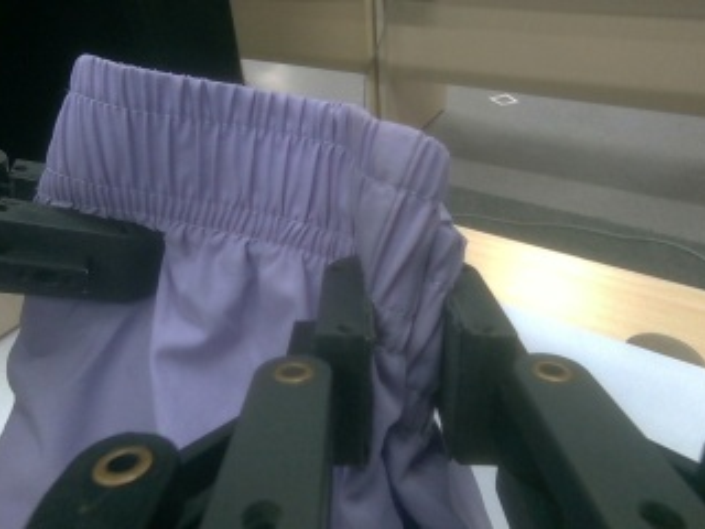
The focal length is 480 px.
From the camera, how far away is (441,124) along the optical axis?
6.932ft

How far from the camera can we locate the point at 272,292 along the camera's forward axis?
4.15 inches

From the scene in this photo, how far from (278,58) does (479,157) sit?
2.810ft

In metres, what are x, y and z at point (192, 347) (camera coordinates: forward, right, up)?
(0.102, -0.034, -0.018)

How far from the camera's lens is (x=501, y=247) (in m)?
0.408

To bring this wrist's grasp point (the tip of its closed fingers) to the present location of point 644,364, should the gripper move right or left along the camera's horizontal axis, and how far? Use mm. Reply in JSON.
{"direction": "right", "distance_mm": 165}

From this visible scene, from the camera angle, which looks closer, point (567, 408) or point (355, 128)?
point (567, 408)

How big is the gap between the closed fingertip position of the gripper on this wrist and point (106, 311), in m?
0.069

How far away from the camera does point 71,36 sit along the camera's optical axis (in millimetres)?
978

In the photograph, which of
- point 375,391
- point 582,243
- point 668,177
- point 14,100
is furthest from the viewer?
point 668,177

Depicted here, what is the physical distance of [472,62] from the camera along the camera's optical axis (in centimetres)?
147.4

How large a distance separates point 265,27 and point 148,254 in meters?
1.871

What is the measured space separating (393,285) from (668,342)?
12.39 inches

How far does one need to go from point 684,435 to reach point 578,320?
0.345ft

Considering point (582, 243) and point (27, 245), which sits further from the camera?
point (582, 243)

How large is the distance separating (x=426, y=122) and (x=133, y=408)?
2.127m

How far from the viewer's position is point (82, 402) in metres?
0.109

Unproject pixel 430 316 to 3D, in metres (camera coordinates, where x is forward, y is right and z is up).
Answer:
(0.088, 0.014, -0.009)

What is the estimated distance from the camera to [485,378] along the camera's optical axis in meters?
0.076

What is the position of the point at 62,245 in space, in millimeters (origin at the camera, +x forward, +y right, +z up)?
(96, -58, 4)

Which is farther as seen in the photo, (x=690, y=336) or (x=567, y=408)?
(x=690, y=336)

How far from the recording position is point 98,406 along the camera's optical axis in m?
0.110

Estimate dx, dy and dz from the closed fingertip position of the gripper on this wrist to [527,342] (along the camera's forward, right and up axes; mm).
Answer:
(191, 102, -43)

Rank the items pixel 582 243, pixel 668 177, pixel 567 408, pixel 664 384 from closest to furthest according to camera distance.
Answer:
pixel 567 408 < pixel 664 384 < pixel 582 243 < pixel 668 177

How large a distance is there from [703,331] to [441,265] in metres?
0.329

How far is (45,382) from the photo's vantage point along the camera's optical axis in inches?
4.45

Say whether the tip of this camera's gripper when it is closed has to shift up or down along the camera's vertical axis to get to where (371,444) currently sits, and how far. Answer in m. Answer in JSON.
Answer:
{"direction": "down", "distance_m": 0.025}
